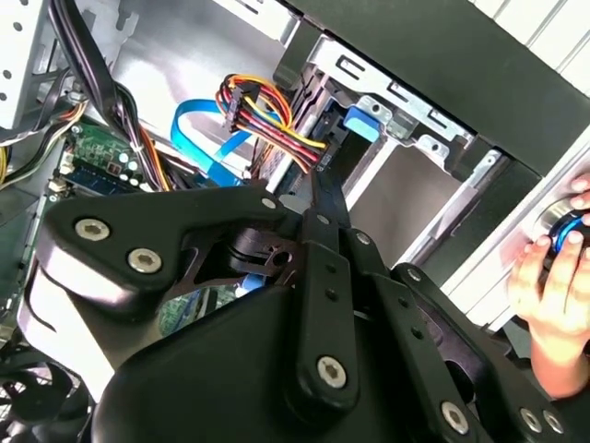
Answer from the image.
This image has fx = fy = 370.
Camera distance of the spot at [225, 217]? I need it in inches. Number only.
=> 3.9
Is the spot at [336, 361] more distant from the camera than 1 in?
=> Yes.
At what distance from the camera does the spot at [103, 372] appear? I need it in inches. Number only.
=> 2.5
Depth-wise, which is further back, the spot at [203, 20] or the spot at [567, 237]?
=> spot at [567, 237]
Report the depth value at the spot at [86, 240]. I need it in inches. Number only.
=> 2.8
